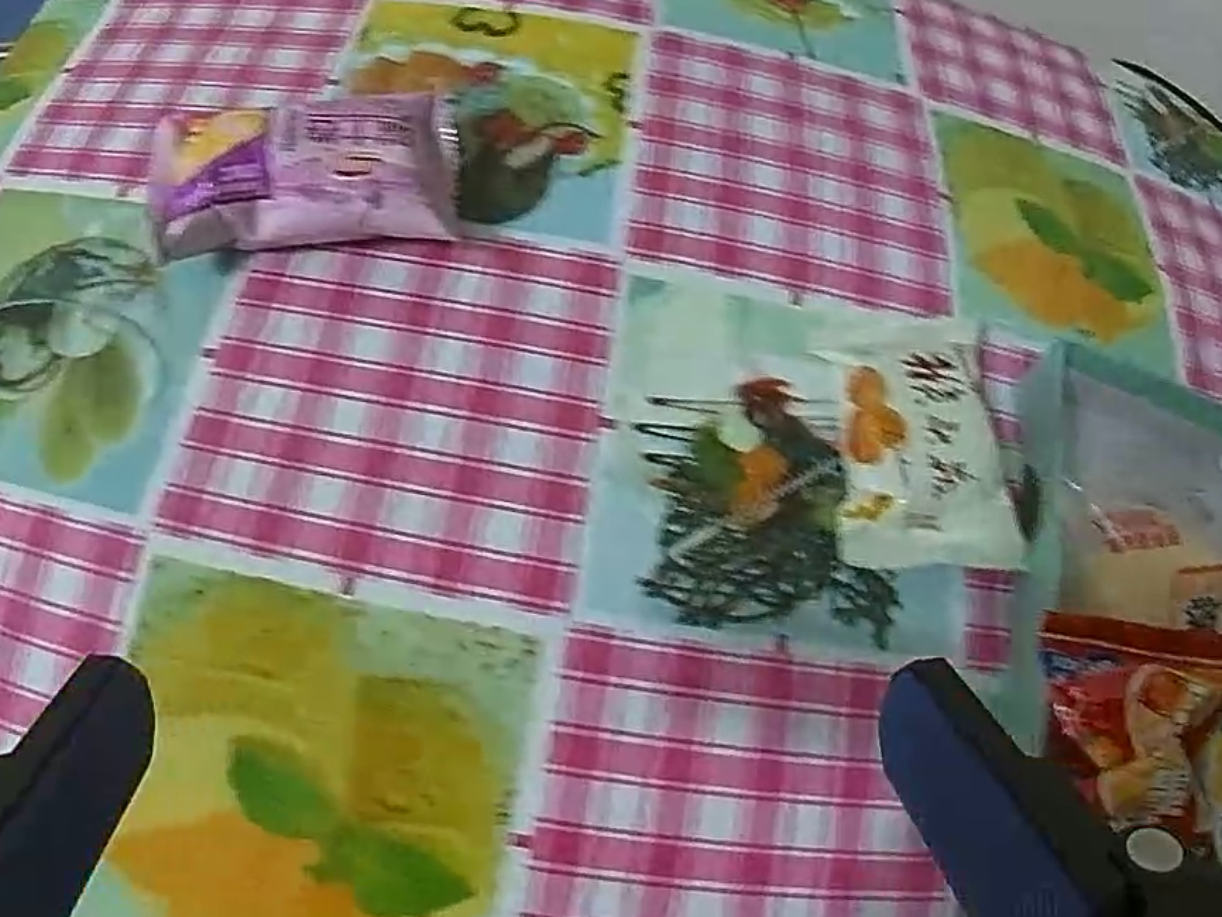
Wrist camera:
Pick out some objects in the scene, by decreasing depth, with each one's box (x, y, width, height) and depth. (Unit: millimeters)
- purple snack package: [147, 93, 312, 168], 256 mm
- white snack packet: [814, 317, 212, 254], 240 mm

